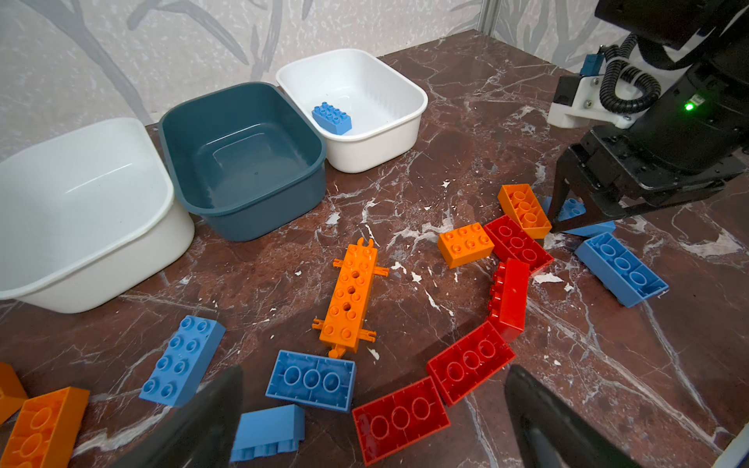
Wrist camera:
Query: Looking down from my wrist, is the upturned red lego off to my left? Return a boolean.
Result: false
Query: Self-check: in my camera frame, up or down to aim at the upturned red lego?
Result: Move the hand down.
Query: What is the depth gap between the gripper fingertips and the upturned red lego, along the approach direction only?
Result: About 5.2 centimeters, forward only.
